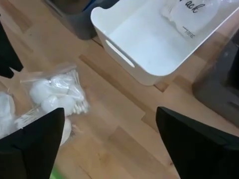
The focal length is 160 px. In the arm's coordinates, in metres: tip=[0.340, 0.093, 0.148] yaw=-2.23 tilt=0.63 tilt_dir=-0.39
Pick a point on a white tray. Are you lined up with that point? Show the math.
White tray: pixel (149, 49)
Spot straight below the gripper: (124, 124)
Error right in the image ~ 0.049 m
Error up in the image ~ 0.126 m
Image right, in the arm's axes = (cos(yaw), sin(yaw)) = (cos(-2.23), sin(-2.23)) = (-0.612, -0.790)
Image up, in the arm's axes = (-sin(yaw), cos(yaw)) = (0.790, -0.612)
Move = error right * image right + error up * image up = 0.049 * (-0.612, -0.790) + 0.126 * (0.790, -0.612) = (0.070, -0.116) m
Target = tip + move = (0.340, 0.093) + (0.070, -0.116) = (0.410, -0.023) m
Length of the move = sqrt(0.070**2 + (-0.116)**2) = 0.135 m
Lined up (within 0.02 m)? 0.135 >= 0.02, so no
